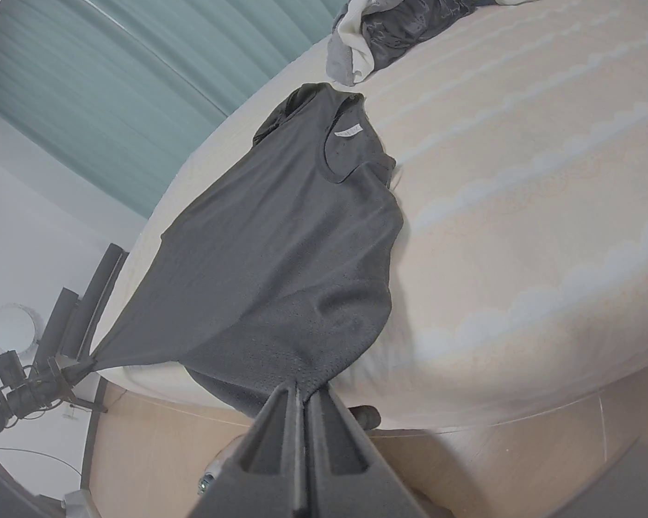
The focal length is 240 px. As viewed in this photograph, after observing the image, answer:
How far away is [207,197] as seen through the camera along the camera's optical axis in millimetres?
456

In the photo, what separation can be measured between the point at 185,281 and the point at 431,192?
0.353 metres

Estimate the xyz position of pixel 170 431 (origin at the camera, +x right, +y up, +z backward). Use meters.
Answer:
(-0.724, -0.849, -0.861)

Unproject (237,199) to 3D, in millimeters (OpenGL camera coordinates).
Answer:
(-137, 95, -361)

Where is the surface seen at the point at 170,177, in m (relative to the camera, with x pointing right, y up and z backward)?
(-1.414, 0.763, -1.891)

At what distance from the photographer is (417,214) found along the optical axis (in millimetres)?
163

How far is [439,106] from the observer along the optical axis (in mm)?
205

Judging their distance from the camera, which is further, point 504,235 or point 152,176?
point 152,176

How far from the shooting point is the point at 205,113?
57.85 inches

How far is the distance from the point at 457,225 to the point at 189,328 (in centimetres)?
29.1

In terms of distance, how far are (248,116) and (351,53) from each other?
566mm

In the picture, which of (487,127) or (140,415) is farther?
(140,415)

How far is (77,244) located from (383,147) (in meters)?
2.767

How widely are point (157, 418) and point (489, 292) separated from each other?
5.106 feet

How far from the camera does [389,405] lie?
145mm

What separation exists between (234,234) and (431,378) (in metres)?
0.273

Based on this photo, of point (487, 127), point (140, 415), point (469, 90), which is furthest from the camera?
point (140, 415)

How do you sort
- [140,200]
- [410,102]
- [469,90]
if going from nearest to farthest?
[469,90] → [410,102] → [140,200]

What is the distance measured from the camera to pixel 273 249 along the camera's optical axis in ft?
0.749

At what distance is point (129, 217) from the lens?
2.067 meters

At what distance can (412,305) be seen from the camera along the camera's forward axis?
0.449 feet

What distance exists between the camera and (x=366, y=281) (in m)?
0.136

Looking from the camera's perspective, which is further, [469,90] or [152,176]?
[152,176]
